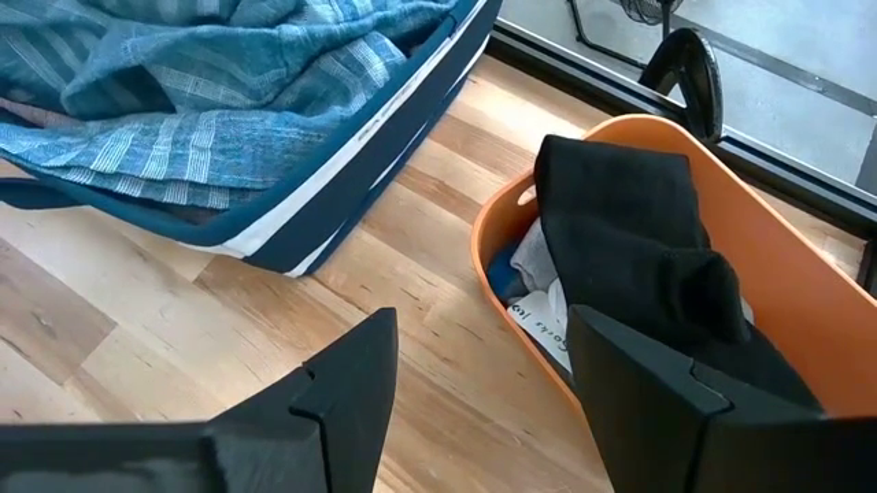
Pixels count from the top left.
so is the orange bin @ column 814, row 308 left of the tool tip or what No
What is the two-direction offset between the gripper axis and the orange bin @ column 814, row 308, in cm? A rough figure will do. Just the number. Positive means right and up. [18, -6]
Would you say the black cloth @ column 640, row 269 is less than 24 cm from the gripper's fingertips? Yes
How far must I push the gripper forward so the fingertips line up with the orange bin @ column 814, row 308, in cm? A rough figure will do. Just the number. 11
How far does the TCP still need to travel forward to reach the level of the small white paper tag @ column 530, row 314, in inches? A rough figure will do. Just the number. 5
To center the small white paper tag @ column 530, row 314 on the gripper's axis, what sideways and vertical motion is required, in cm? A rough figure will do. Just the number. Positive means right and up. [3, -6]
